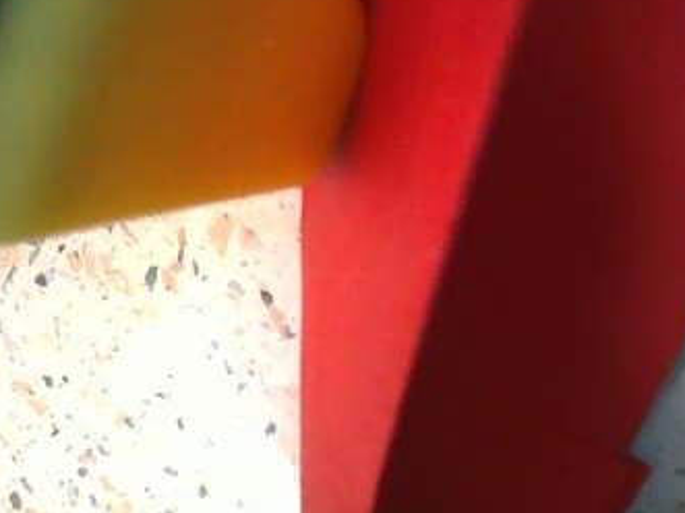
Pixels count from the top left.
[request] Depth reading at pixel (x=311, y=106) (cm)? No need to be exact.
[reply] 7 centimeters
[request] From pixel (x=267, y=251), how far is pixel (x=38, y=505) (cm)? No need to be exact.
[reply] 5 centimeters
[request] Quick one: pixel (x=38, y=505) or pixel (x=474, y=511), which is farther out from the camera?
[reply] pixel (x=38, y=505)
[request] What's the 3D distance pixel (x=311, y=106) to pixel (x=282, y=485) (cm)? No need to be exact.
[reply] 5 centimeters
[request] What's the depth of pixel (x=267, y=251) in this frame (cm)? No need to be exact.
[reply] 10 centimeters
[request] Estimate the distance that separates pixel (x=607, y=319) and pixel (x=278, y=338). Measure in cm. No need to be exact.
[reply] 4 centimeters
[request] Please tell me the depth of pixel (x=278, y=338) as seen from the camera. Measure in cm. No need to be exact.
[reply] 10 centimeters
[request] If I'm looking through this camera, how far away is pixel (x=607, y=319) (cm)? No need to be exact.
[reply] 8 centimeters
